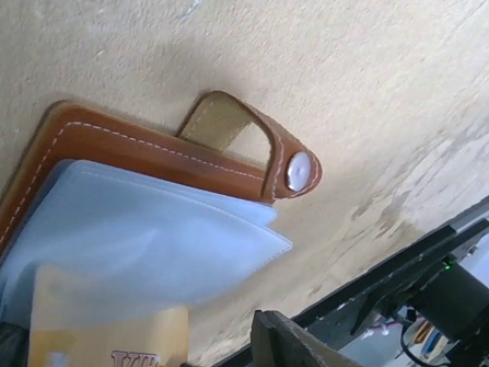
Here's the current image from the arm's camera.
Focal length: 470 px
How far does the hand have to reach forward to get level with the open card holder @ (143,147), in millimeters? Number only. 20
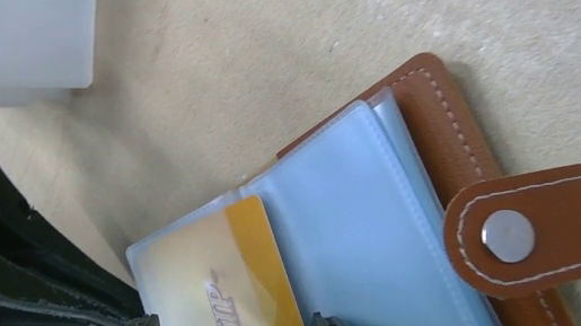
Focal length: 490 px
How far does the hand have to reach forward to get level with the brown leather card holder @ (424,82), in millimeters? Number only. 22
